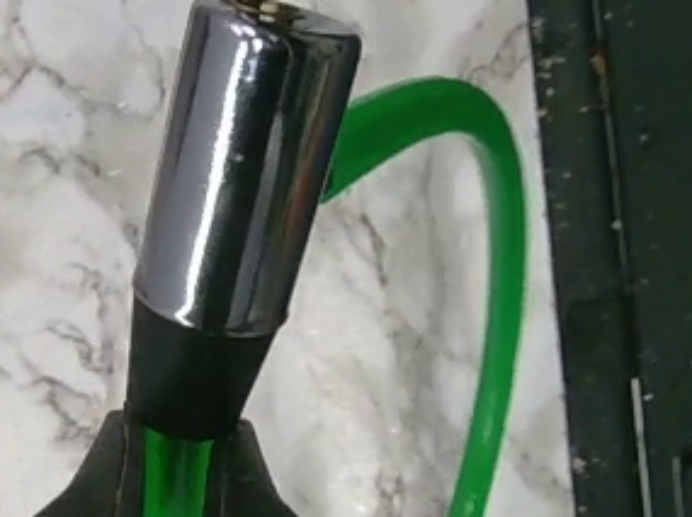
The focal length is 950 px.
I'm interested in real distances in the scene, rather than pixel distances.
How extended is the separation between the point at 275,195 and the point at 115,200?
11.97 inches

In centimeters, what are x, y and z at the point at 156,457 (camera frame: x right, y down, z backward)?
(-2.7, 2.8, -13.0)

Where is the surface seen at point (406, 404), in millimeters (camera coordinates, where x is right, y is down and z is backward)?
(25, 62, -404)

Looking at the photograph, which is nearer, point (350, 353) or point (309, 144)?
point (309, 144)

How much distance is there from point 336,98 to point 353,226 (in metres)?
0.282

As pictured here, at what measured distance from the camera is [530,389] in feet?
1.305

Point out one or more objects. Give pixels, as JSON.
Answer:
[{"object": "green cable", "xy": [494, 311]}]

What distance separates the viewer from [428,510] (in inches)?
16.13

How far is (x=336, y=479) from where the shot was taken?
0.412 m

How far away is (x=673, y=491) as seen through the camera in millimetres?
400

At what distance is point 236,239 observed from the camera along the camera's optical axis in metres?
0.116

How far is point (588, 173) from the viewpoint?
38.9 cm

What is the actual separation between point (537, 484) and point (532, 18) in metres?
0.187

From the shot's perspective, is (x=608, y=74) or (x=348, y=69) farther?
(x=608, y=74)

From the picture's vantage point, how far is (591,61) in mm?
382

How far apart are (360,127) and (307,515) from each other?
29.6cm

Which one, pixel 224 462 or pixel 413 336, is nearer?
pixel 224 462

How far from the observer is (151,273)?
12.0 centimetres
